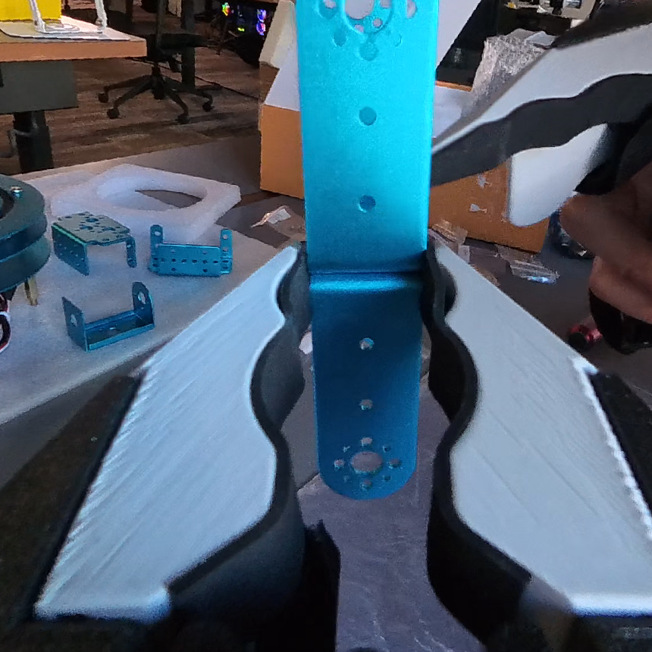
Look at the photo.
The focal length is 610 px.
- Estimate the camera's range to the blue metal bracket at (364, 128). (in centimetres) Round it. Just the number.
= 12
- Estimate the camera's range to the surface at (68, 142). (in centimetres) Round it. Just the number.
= 310
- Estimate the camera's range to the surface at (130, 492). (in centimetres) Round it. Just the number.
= 8
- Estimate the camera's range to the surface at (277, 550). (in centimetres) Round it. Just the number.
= 7
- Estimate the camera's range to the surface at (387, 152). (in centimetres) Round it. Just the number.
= 12
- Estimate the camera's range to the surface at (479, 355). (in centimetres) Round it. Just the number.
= 10
